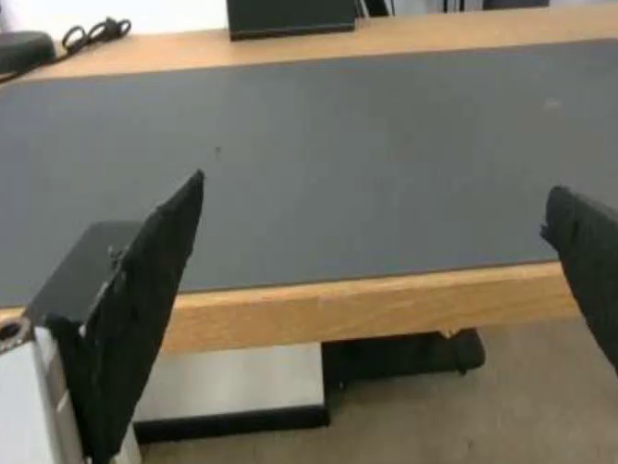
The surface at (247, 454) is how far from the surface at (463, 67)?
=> 93.3 centimetres
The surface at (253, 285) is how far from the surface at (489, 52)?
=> 43.5 centimetres
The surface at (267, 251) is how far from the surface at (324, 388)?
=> 97.7 centimetres
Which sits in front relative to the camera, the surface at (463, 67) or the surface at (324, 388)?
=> the surface at (463, 67)
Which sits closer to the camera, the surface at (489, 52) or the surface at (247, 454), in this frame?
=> the surface at (489, 52)
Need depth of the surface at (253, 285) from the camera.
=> 24.6 centimetres
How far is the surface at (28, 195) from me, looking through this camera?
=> 34.0 centimetres
